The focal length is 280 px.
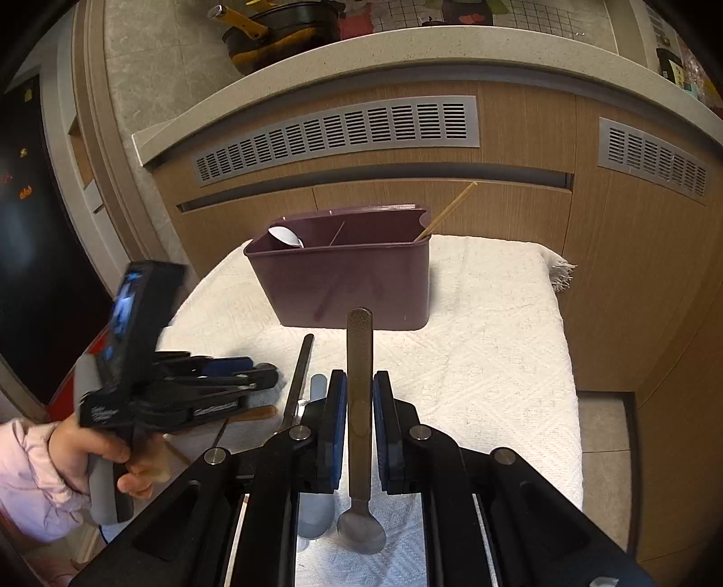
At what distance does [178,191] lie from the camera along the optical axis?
57.2 cm

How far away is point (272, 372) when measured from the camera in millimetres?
243

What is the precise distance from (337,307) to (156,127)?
0.781 metres

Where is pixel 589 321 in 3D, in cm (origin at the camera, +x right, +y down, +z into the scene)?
(47.1, 3.1, 42.6)

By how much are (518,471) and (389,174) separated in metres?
0.442

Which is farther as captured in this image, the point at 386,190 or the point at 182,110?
the point at 182,110

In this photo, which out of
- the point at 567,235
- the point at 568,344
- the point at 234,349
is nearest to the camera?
the point at 234,349

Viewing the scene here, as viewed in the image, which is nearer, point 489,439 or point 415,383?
point 489,439

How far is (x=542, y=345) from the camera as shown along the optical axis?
238 millimetres

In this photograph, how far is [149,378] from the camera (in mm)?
127

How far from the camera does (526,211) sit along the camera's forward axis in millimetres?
358

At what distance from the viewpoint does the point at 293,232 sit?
0.322 meters

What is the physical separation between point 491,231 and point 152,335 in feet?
1.490

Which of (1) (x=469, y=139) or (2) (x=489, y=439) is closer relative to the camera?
(2) (x=489, y=439)

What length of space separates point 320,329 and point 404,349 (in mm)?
101

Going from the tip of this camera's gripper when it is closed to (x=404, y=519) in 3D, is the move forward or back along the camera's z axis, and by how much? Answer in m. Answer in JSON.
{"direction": "forward", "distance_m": 0.022}

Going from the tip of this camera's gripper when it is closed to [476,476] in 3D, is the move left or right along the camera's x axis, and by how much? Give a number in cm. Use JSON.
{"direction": "right", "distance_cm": 3.2}

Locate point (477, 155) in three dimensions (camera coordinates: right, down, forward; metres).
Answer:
(0.170, -0.219, 0.334)

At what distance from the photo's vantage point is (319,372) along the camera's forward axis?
0.270 meters

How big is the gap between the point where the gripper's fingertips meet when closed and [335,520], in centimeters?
12.5

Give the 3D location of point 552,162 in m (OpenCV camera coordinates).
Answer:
(0.280, -0.209, 0.291)

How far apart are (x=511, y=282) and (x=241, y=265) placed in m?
0.440

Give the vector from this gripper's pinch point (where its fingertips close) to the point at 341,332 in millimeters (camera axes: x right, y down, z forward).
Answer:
(-21, -8, 180)

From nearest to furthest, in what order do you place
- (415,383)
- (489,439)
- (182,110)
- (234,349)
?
1. (489,439)
2. (415,383)
3. (234,349)
4. (182,110)

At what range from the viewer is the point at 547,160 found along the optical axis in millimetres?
293

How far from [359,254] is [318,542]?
0.238 metres

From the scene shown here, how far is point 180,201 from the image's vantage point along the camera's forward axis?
1.946 feet
